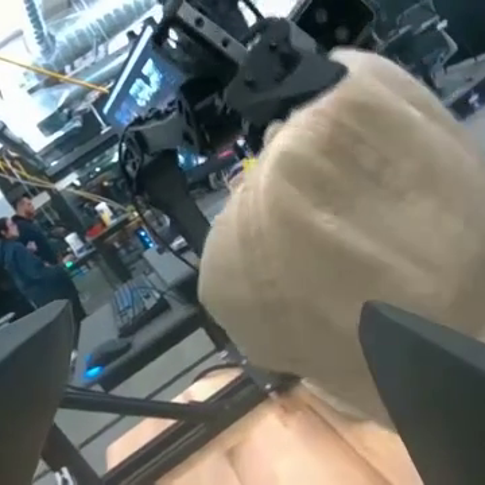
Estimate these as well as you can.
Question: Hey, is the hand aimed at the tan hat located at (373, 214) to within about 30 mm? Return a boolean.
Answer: false

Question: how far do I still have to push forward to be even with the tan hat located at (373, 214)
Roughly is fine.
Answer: Around 67 mm forward.

